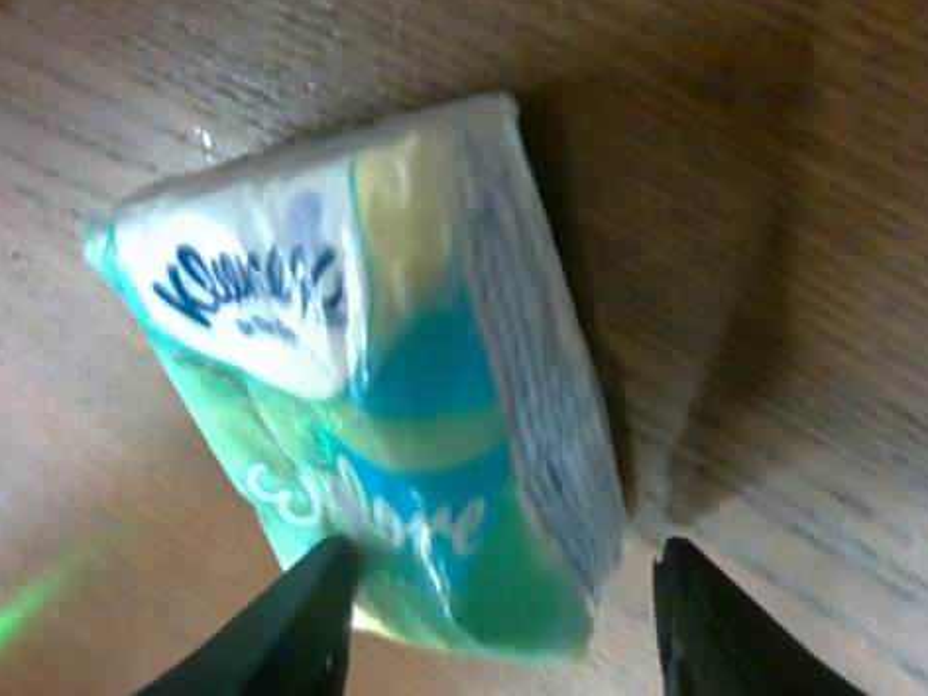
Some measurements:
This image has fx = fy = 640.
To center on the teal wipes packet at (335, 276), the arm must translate left.
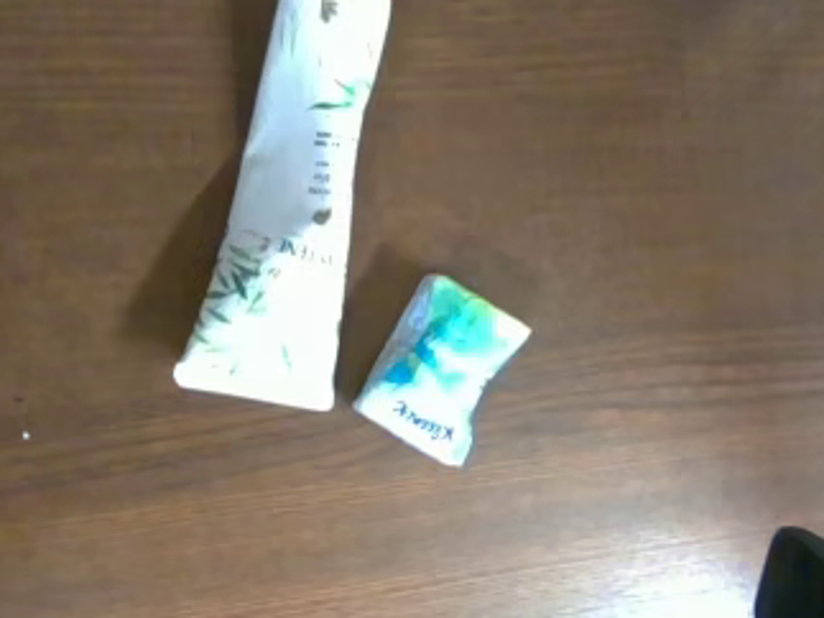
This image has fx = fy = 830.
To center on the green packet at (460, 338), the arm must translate right.
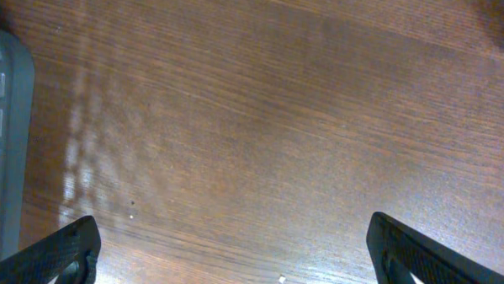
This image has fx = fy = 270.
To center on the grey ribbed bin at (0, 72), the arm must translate left.
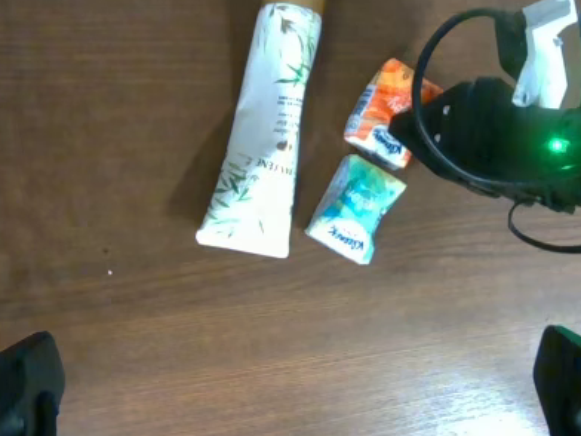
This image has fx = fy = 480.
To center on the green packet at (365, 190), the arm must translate right.
